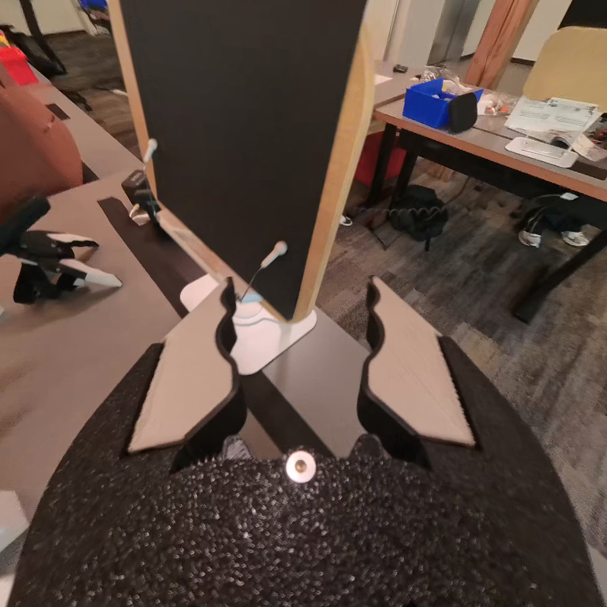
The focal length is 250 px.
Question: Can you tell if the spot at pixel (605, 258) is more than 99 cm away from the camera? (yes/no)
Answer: yes

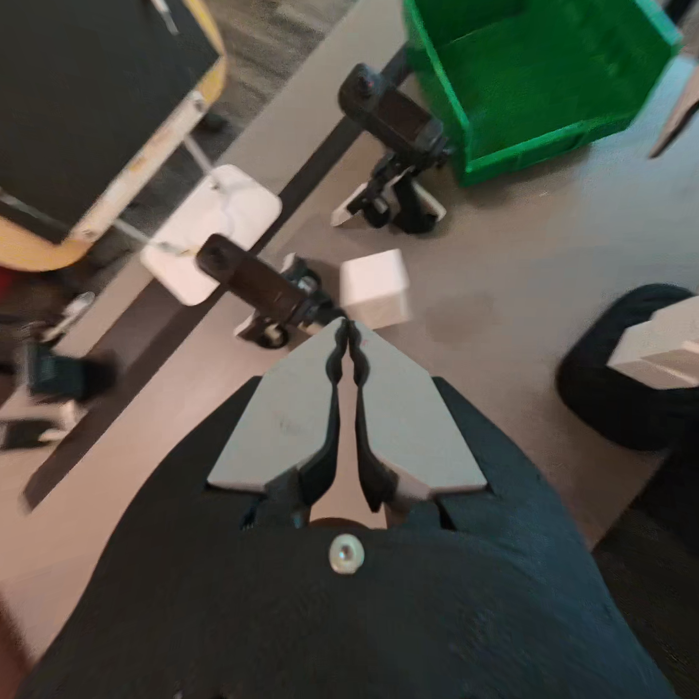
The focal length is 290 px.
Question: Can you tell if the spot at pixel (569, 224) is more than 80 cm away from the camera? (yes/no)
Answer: no

